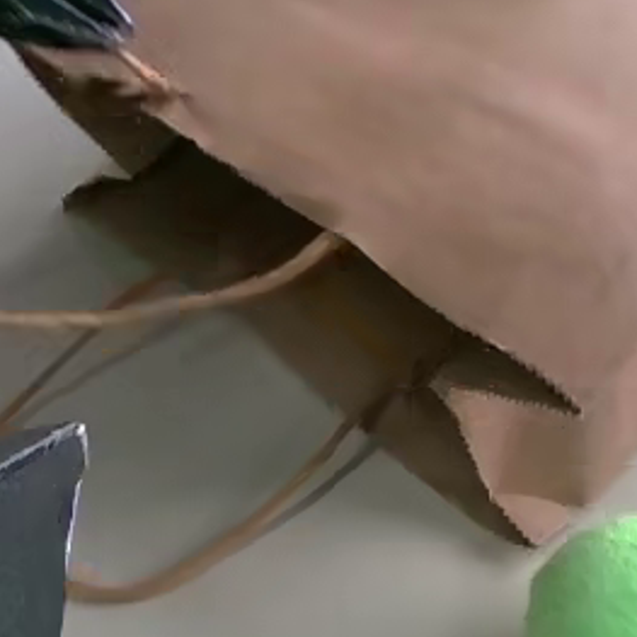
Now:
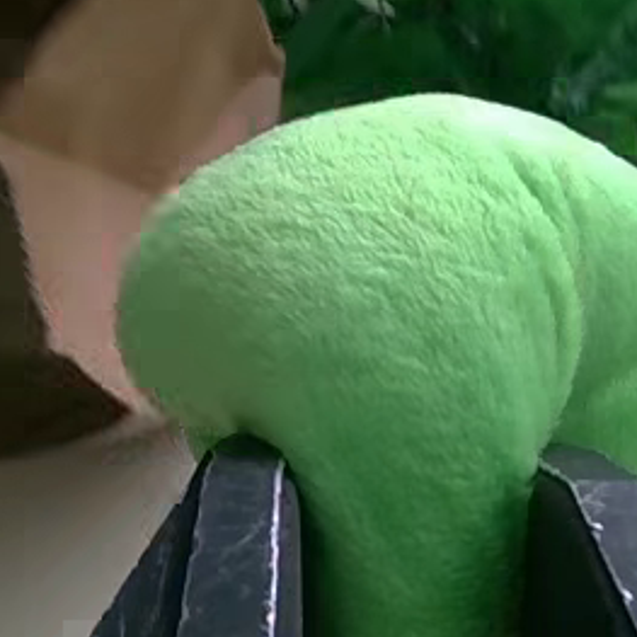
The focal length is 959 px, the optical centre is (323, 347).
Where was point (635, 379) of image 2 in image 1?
moved
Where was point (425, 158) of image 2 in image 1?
moved
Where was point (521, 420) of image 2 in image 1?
moved
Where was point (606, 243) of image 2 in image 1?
moved
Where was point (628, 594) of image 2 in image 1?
on the gripper
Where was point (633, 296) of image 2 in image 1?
moved
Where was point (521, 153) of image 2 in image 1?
moved
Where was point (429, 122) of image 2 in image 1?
moved
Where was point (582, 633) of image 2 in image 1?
on the gripper
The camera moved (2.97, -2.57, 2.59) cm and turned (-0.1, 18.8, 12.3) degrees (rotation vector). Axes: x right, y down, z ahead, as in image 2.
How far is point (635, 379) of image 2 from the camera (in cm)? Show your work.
Same point in image 1: it moved, so can't triangulate
Estimated depth: about 10.3 cm
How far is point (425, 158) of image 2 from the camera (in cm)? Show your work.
Same point in image 1: it moved, so can't triangulate
Estimated depth: about 9.4 cm
